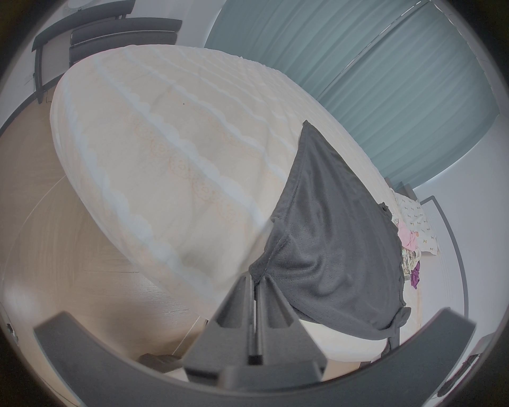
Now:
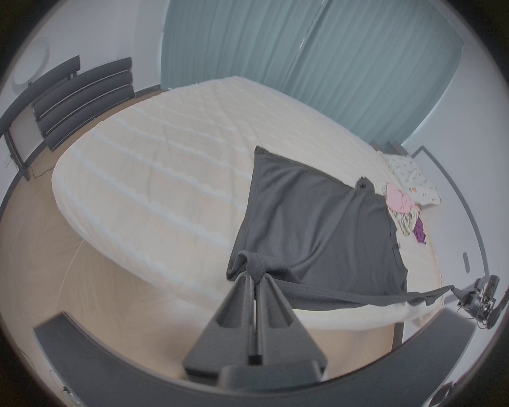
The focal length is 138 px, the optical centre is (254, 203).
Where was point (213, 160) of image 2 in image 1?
[248, 109]
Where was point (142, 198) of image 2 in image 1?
[143, 106]
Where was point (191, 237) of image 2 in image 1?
[189, 173]
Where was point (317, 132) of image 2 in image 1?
[347, 144]
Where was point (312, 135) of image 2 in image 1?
[343, 144]
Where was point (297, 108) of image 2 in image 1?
[330, 118]
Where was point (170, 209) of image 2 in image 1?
[175, 128]
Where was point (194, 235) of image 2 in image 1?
[197, 172]
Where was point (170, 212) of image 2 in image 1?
[172, 131]
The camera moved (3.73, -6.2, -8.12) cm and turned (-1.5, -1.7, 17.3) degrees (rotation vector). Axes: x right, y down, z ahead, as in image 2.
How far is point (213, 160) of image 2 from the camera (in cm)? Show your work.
Same point in image 1: (248, 109)
Lens distortion: too large to triangulate
Depth by eye ≈ 28.6 cm
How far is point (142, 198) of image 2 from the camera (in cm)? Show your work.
Same point in image 1: (143, 106)
Lens distortion: too large to triangulate
Depth by eye ≈ 19.1 cm
